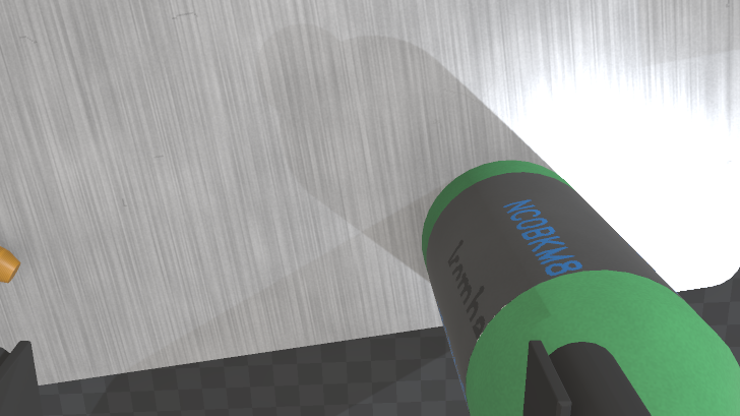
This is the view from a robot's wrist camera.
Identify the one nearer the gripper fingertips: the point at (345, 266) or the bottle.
Should be the bottle.
